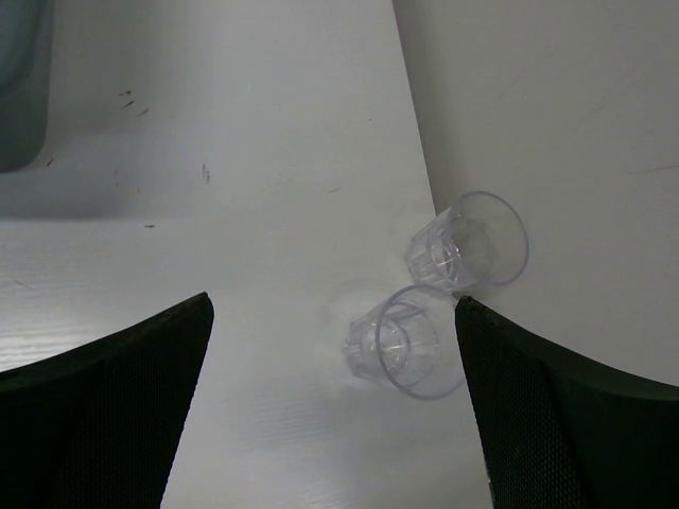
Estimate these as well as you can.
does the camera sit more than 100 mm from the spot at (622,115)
Yep.
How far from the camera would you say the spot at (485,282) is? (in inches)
15.5 in.
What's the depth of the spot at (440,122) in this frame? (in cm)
46.5 cm.
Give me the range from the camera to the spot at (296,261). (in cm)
37.5 cm.
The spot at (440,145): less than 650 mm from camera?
Yep.
